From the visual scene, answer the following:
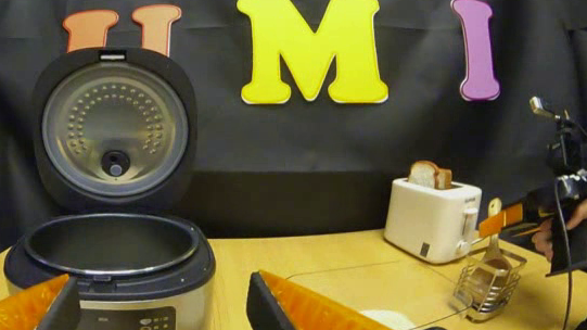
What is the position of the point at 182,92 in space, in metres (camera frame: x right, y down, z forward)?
(-0.129, -0.098, 0.385)

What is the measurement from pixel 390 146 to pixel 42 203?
0.838 meters

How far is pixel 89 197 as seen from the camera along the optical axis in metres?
0.372

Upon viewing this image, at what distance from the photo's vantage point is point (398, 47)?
70.6 centimetres

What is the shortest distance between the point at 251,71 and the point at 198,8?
0.686ft

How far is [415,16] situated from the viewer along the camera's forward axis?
700 millimetres

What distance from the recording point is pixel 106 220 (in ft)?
1.210

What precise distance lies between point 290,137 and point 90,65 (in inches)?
18.11

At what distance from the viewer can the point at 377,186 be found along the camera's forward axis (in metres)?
0.780

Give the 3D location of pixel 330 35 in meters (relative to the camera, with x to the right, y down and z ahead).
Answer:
(0.096, -0.306, 0.695)

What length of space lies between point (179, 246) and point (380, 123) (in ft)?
1.772

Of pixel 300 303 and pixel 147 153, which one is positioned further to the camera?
pixel 147 153

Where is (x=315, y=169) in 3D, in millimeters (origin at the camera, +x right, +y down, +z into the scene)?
(47, 12, 740)

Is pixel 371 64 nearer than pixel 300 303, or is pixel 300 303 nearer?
pixel 300 303

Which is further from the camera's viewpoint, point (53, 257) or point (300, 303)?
point (53, 257)

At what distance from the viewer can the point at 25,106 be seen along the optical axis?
2.005 ft

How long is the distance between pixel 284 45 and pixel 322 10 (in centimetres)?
12.8

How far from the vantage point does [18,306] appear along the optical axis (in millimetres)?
86

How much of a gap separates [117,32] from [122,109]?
42.9 cm

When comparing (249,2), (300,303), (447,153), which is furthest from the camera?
(447,153)

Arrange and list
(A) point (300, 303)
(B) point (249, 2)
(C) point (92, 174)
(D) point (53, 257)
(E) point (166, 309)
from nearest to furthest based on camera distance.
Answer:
(A) point (300, 303)
(E) point (166, 309)
(D) point (53, 257)
(C) point (92, 174)
(B) point (249, 2)

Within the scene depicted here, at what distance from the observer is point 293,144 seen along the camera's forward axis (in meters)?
0.728

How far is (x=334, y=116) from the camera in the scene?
2.394ft
